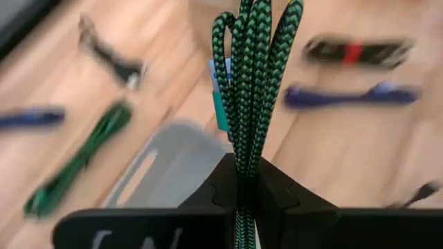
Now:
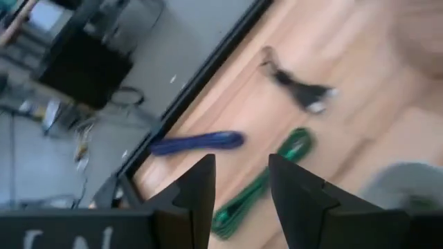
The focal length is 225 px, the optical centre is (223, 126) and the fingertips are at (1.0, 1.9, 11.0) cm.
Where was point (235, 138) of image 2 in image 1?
[51, 117]
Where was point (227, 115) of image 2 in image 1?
[44, 89]
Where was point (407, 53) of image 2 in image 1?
[198, 41]
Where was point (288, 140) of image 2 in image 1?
[107, 114]
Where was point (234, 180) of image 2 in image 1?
[54, 158]
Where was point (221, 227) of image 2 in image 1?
[39, 208]
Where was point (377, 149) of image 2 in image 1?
[177, 115]
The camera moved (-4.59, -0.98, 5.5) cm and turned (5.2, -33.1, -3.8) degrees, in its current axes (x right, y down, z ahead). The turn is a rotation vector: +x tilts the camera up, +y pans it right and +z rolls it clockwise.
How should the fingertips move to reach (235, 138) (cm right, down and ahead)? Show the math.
Match in image 1: (51, 117)
Lens distortion: small
Corrected for the turn = (51, 117) rotated by (-5.2, 33.1, 3.8) degrees = (206, 132)
Shift in x = 206 − 235 = -29 px
Pixels from centre = 206 − 223 = -17 px
Depth = (focal length × move right − pixels from centre × move ahead) / shift = (225 × (-4.59) − (-17) × 5.5) / (-29) = (-1032.75 − (-93.5)) / (-29) = -939.25 / (-29) = 32.4 cm
Right of the camera = (x − centre x) × depth / focal length = (235 − 223) × 32.4 / 225 = 1.7 cm
Down from the camera = (y − centre y) × depth / focal length = (138 − 126) × 32.4 / 225 = 1.7 cm
Offset = (right, down, depth) − fingertips = (1.7, 1.7, 32.4) − (1.0, 1.9, 11.0) = (0.7, -0.2, 21.4) cm
Between the fingers? no
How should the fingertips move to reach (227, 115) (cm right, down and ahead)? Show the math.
Match in image 1: (44, 89)
Lens distortion: small, but the parallax is too slight for a reliable depth
Estimated depth ≈ 34.7 cm
Right of the camera = (x − centre x) × depth / focal length = (227 − 223) × 34.7 / 225 = 0.6 cm
Down from the camera = (y − centre y) × depth / focal length = (115 − 126) × 34.7 / 225 = -1.7 cm
Offset = (right, down, depth) − fingertips = (0.6, -1.7, 34.7) − (1.0, 1.9, 11.0) = (-0.4, -3.6, 23.7) cm
Between the fingers? no
